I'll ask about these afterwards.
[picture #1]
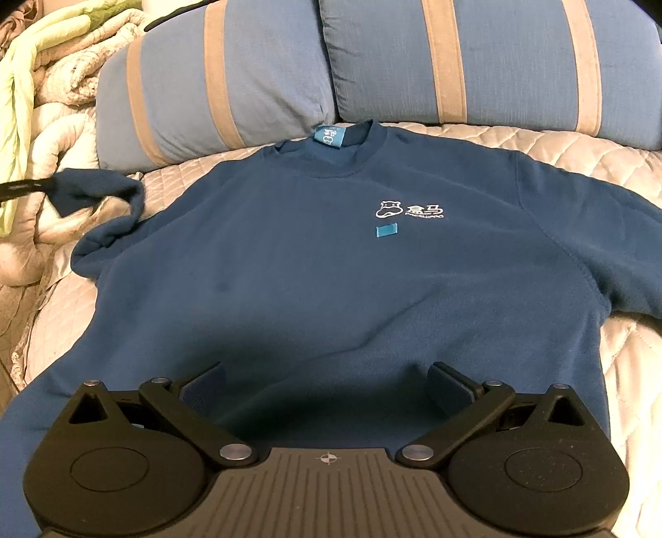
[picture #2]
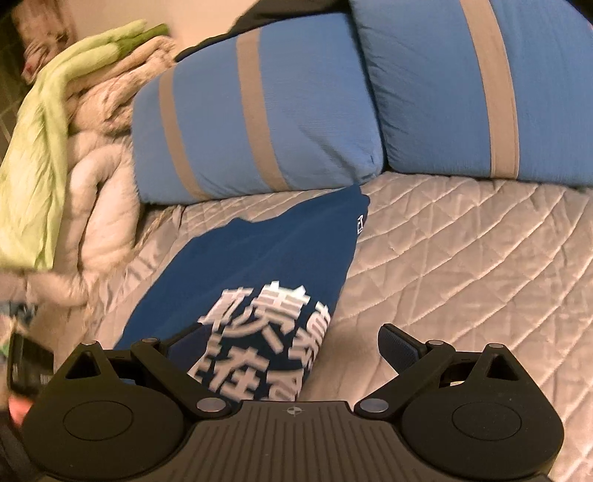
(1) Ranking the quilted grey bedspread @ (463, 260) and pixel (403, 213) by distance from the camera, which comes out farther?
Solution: Pixel (403, 213) is deeper.
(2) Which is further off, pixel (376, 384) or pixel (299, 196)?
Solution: Pixel (299, 196) is deeper.
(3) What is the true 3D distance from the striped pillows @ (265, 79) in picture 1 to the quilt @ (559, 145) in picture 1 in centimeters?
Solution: The distance is about 43.4cm.
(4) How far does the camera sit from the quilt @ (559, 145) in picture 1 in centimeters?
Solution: Estimated at 27.1cm.
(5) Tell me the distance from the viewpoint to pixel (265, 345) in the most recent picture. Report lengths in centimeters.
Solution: Roughly 18.8cm from the viewpoint.
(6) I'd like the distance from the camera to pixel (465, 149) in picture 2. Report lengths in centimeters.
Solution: Close to 30.2cm.
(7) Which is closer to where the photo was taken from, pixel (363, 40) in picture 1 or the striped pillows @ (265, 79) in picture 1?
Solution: That's pixel (363, 40) in picture 1.
